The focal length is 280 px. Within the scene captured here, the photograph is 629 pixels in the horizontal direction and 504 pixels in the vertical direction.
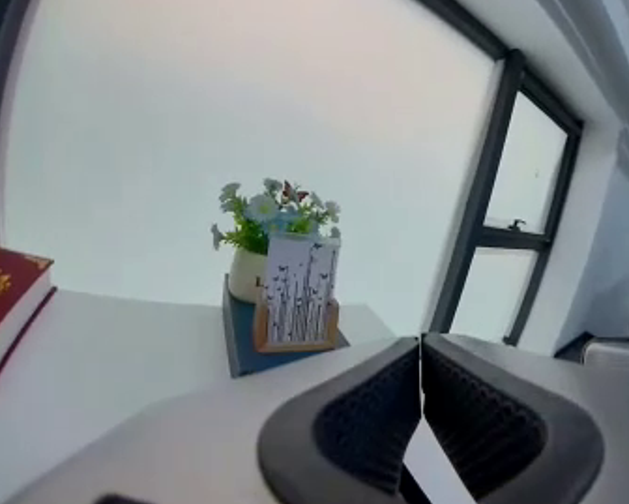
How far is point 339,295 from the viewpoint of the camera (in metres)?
1.09

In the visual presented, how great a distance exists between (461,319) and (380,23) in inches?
58.43

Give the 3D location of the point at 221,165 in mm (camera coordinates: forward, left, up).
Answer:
(793, 265, 229)

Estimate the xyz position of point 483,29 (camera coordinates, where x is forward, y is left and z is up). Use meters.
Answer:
(0.768, -0.621, 0.900)

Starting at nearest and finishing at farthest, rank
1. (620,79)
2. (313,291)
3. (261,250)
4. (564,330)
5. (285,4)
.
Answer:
(313,291) < (261,250) < (285,4) < (620,79) < (564,330)

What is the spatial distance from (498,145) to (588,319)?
2.17 m

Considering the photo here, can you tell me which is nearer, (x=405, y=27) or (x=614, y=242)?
(x=405, y=27)

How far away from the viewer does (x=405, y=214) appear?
1050 millimetres

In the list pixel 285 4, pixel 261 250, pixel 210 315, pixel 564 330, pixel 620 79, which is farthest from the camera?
pixel 564 330

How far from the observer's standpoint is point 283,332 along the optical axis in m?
0.36

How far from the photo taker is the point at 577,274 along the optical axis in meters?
1.26

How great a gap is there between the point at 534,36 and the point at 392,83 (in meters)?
0.64

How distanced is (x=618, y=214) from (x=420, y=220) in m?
2.01

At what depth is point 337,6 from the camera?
68.6 cm

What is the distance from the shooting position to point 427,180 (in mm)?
1028

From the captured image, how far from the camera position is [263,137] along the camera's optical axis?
2.610ft

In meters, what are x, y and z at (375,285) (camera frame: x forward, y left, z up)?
(1.129, -0.236, -0.139)

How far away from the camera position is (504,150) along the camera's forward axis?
1.07m

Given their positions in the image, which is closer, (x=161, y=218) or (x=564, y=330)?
(x=161, y=218)

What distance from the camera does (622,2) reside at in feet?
1.18

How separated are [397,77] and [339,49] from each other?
0.23 meters

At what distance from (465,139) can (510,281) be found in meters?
1.04

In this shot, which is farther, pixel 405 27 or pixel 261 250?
pixel 405 27
